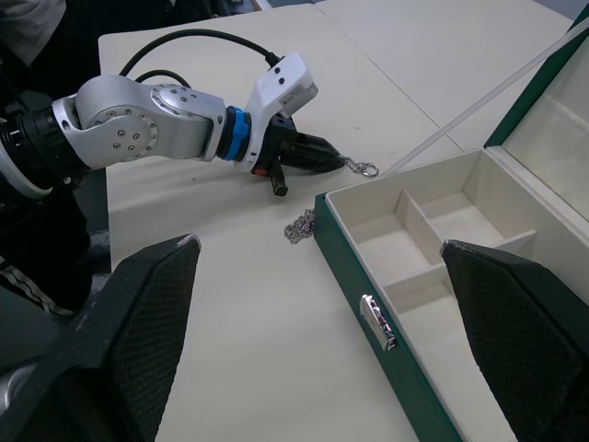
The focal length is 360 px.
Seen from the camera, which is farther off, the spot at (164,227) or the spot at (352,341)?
The spot at (164,227)

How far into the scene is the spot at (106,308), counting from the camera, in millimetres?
61 mm

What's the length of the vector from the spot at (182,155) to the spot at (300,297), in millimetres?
164 mm

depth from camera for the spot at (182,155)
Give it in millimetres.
323 mm

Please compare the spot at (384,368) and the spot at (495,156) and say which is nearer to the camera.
The spot at (384,368)

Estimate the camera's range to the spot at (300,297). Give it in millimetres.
299 mm

